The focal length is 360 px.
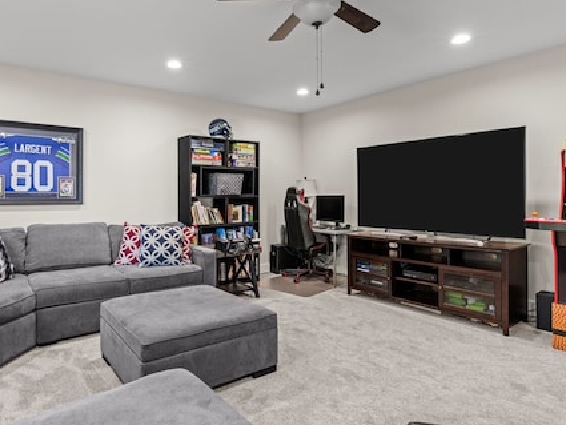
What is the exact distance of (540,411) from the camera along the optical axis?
2.12 metres

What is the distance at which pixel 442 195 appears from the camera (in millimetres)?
3818

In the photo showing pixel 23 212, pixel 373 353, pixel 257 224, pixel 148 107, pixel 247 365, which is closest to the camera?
pixel 247 365

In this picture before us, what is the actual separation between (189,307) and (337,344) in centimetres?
122

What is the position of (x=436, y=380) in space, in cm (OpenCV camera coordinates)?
(92, 102, 239)

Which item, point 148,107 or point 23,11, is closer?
point 23,11

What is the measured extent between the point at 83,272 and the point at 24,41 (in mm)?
1993

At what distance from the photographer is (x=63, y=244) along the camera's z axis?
3195mm

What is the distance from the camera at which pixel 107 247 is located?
3.45 m

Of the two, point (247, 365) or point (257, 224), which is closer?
point (247, 365)

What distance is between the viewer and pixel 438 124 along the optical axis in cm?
423

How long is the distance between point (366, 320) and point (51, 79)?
392 centimetres

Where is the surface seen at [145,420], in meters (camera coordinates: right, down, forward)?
(-0.41, 0.61, 1.05)

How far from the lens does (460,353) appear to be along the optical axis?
9.26 ft

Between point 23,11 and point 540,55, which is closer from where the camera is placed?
point 23,11

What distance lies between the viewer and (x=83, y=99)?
3619mm

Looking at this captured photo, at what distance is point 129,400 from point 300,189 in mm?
4280

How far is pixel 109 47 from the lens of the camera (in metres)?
2.90

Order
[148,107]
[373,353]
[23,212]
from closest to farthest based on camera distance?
[373,353] → [23,212] → [148,107]

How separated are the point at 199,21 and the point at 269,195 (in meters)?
3.13

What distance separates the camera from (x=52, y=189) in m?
3.44

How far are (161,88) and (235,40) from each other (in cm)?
161

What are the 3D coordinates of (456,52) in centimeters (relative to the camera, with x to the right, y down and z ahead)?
(156, -148, 345)
